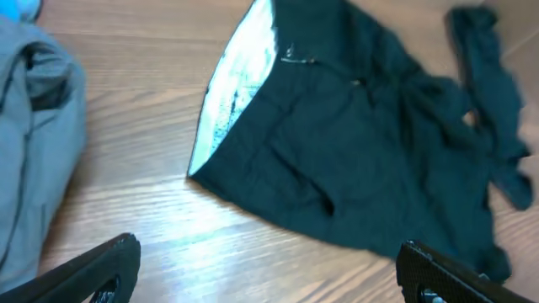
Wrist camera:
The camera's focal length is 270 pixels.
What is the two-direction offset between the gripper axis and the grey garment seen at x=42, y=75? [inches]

The gripper should go 6.5 in left and 1.4 in up.

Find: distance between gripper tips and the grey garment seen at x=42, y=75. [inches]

Something like 8.4 in.

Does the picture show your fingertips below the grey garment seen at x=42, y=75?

Yes.

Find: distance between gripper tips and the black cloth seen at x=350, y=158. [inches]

Something like 12.6 in.

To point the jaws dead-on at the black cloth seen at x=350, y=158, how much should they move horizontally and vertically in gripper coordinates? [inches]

To center the black cloth seen at x=350, y=158 on the tool axis, the gripper moves 4.5 in right and 4.3 in down.

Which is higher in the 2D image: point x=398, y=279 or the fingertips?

In the 2D image, the fingertips appear higher than point x=398, y=279.

